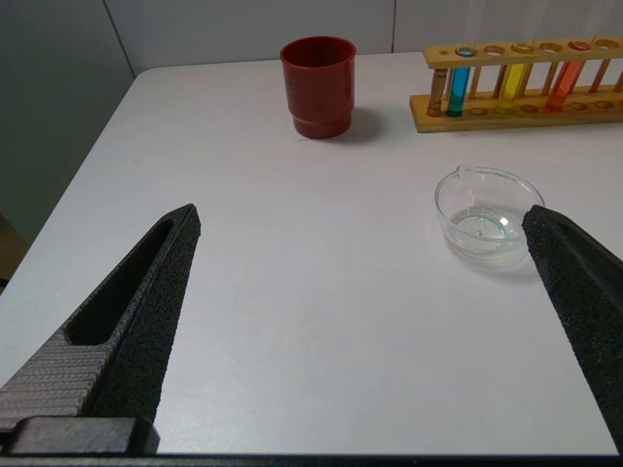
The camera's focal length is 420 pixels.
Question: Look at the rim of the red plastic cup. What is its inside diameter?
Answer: about 76 millimetres

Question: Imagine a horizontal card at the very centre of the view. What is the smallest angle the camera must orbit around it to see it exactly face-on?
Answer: about 43°

